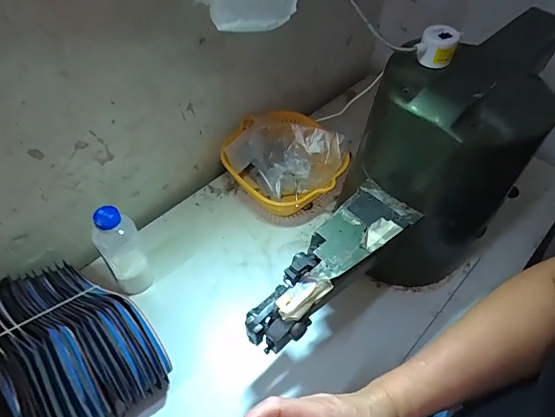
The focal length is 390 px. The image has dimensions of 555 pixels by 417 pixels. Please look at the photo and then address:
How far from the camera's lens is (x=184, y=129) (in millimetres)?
657

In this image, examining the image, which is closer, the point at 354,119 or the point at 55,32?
the point at 55,32

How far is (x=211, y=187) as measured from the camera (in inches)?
29.55

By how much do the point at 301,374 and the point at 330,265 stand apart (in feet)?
0.672

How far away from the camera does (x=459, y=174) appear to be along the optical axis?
18.26 inches

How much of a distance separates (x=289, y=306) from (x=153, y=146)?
1.175 ft

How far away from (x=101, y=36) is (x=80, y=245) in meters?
0.323

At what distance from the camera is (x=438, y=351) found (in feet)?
1.233

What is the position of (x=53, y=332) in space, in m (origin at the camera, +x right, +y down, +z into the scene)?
(-0.274, 0.152, 0.482)

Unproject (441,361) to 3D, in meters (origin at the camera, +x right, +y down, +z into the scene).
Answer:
(0.152, 0.142, 0.366)

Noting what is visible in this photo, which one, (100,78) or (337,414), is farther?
(100,78)

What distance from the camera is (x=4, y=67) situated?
0.409 meters

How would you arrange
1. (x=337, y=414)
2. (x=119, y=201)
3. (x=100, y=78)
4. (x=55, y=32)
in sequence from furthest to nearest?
(x=119, y=201), (x=100, y=78), (x=55, y=32), (x=337, y=414)

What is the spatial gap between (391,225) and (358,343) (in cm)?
21.0

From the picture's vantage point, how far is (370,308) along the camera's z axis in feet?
2.060

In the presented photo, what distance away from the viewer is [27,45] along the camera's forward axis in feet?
1.342

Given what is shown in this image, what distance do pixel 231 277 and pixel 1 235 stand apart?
323 mm

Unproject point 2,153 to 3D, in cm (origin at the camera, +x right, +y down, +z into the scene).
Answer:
(-32.2, -6.5, 46.0)

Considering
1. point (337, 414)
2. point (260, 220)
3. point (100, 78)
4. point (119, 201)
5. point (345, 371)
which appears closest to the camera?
point (337, 414)

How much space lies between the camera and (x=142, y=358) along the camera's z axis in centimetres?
49.1

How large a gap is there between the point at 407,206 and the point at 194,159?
39.7 centimetres

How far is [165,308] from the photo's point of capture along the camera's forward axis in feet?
1.990

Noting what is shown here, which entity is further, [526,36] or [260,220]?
[260,220]
